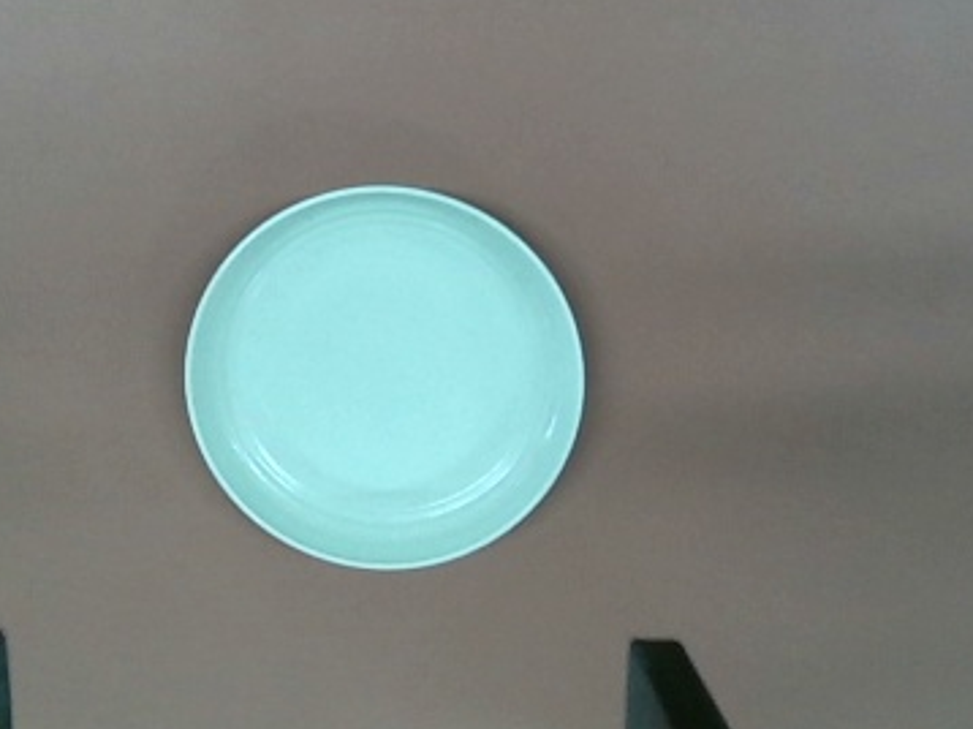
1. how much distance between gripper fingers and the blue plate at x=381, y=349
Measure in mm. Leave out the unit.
376
